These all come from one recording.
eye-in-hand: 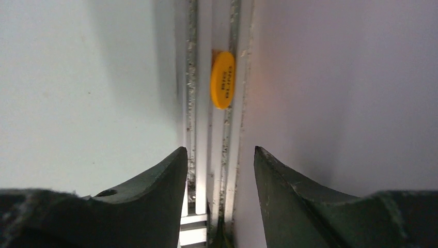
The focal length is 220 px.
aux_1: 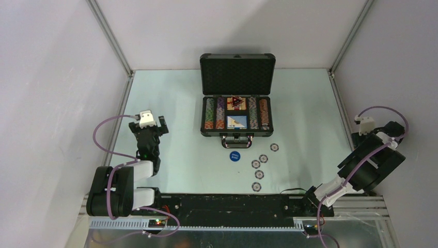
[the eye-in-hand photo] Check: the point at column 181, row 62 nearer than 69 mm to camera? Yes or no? No.
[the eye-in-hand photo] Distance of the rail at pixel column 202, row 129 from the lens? 193 mm.
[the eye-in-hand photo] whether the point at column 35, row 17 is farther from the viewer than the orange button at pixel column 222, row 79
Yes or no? No.
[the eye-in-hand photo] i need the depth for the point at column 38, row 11 114 mm.
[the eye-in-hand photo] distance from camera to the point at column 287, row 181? 86 mm.
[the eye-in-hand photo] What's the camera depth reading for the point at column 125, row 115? 145 mm.
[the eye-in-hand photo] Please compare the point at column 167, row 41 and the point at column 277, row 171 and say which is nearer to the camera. The point at column 277, row 171.
